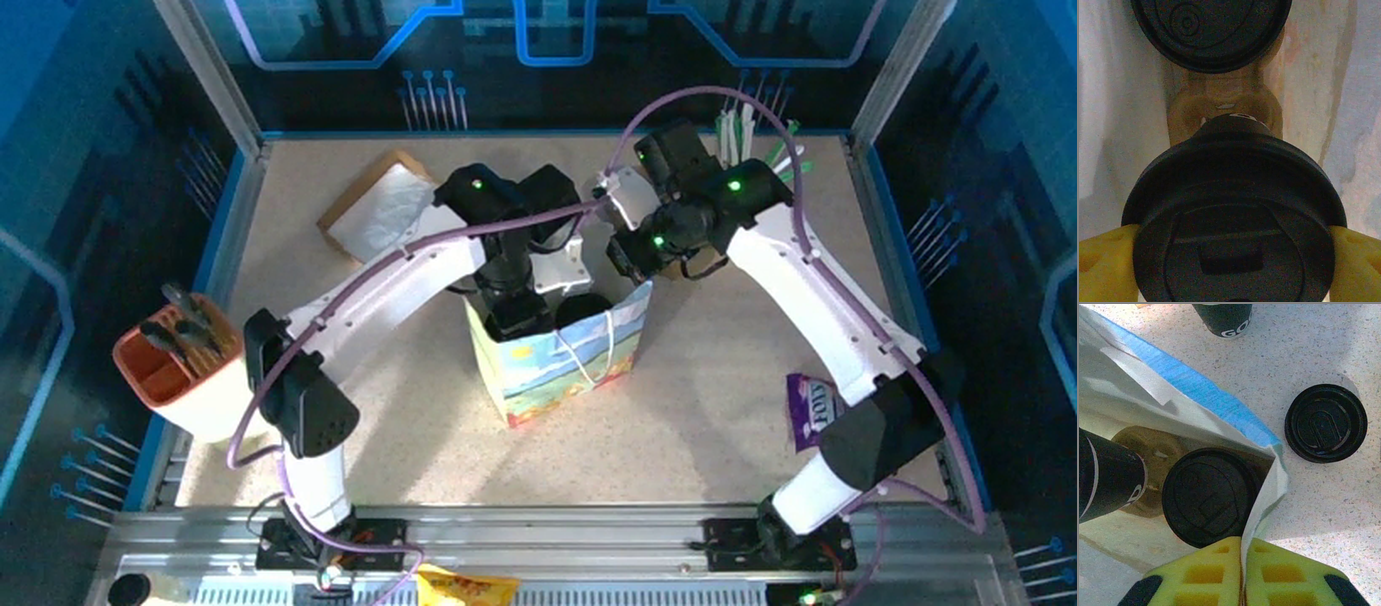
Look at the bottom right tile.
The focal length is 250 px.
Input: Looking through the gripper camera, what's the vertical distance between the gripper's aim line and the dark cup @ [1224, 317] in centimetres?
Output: 9.2 up
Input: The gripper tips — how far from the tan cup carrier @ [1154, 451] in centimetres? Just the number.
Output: 23.0
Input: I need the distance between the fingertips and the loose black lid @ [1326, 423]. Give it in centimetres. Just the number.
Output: 23.9
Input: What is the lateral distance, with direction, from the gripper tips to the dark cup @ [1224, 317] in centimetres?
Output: 1.8 to the left
